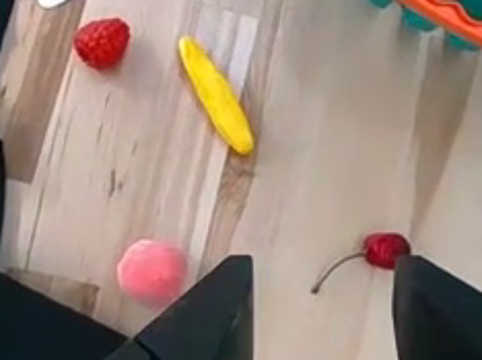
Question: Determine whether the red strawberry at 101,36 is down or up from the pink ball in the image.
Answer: Up.

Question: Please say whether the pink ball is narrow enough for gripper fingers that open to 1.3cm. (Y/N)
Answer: N.

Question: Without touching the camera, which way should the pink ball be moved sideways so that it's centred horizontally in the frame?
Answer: Right.

